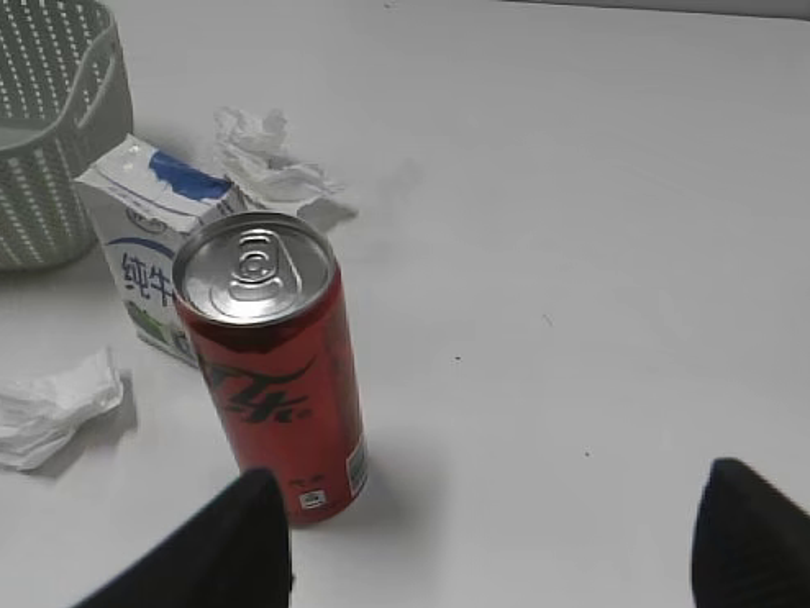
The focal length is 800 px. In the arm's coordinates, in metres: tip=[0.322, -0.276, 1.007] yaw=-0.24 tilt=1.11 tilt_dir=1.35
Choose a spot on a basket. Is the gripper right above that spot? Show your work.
Basket: at (30, 154)
Where the gripper would land: below the image
Gap right in the image ≈ -0.218 m
Gap up in the image ≈ 0.265 m
Image right, in the arm's axes = (cos(yaw), sin(yaw)) = (cos(-0.24), sin(-0.24)) = (0.971, -0.238)
Image up, in the arm's axes = (-sin(yaw), cos(yaw)) = (0.238, 0.971)
Move = gap right × image right + gap up × image up = -0.218 × (0.971, -0.238) + 0.265 × (0.238, 0.971) = (-0.149, 0.309) m
New position = tip + move = (0.322, -0.276) + (-0.149, 0.309) = (0.173, 0.033) m
Distance to move = √((-0.149)² + 0.309²) = 0.343 m
Lined up (within 0.02 m)? 0.343 ≥ 0.02, so no
